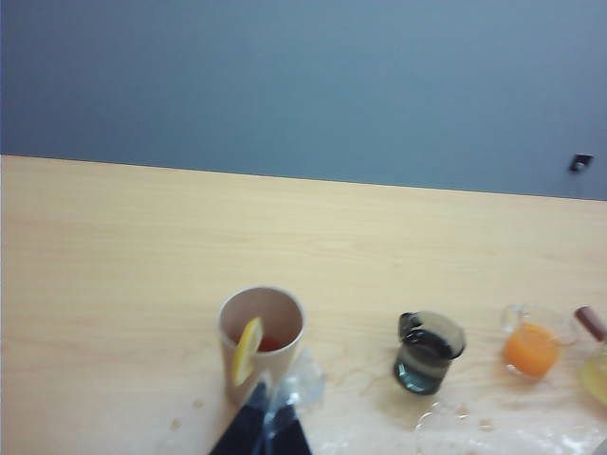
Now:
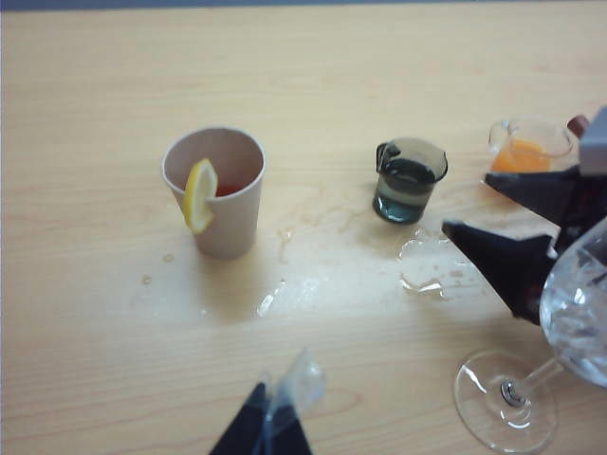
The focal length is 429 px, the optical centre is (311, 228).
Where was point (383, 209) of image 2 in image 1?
[403, 376]
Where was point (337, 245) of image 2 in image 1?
[357, 408]
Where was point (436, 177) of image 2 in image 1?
[454, 353]
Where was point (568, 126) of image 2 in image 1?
[575, 317]
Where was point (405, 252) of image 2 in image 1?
[422, 425]
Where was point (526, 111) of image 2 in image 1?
[536, 295]
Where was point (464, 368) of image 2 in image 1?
out of view
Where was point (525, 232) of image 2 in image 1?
[540, 417]
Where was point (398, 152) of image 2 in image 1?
[421, 323]
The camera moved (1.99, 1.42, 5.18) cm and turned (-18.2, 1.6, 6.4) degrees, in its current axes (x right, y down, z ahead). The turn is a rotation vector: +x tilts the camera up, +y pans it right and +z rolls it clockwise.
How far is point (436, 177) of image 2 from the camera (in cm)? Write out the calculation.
Match in image 1: (454, 353)
Lens distortion: small
With the camera's turn undone = (454, 353) rotated by (18.2, -1.6, -6.4) degrees = (441, 198)
Parallax in y = 198 - 177 = 21 px
Pixels from centre = 198 - 228 = -30 px
Depth = (focal length × move down - pixels from centre × move ahead) / parallax = (429 × 1.42 - (-30) × 5.18) / 21 = (609.18 - (-155.4)) / 21 = 764.58 / 21 = 36.4 cm
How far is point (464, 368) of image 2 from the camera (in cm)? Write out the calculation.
Match in image 1: out of view, so can't triangulate
Estimated depth ≈ 32.6 cm
